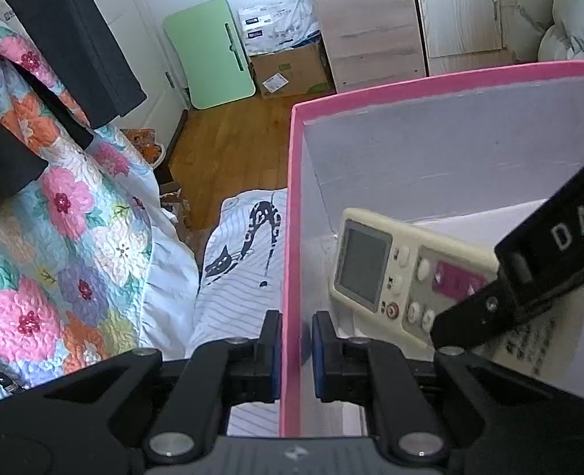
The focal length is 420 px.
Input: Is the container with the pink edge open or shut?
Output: The container is open at the top.
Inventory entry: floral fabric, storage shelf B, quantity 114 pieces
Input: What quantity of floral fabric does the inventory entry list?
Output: The entry lists 114 pieces of floral fabric.
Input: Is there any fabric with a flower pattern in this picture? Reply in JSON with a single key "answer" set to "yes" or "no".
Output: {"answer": "yes"}
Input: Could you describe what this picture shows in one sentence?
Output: A black gripper is at a white container with a pink rim that holds a pale device with a grey screen, with floral fabric to the left and a wooden floor behind.
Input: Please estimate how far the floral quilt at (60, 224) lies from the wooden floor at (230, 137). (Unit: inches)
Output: 49.6
